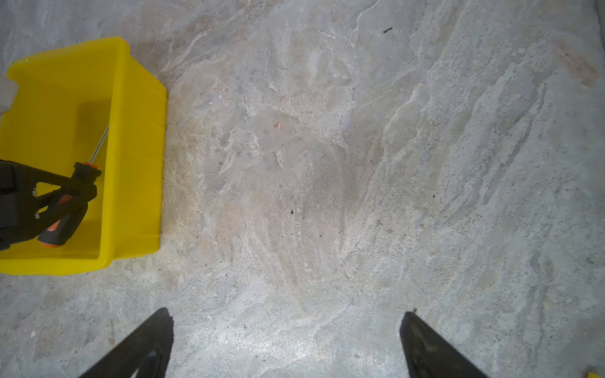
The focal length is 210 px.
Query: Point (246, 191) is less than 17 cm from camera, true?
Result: nope
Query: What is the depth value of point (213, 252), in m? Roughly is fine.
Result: Approximately 0.27 m.
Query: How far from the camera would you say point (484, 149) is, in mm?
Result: I'd estimate 219 mm.
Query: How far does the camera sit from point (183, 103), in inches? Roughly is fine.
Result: 12 in, roughly.
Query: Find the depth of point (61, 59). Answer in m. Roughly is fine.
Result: The depth is 0.25 m.
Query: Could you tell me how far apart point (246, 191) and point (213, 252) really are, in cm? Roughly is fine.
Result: I get 8 cm.
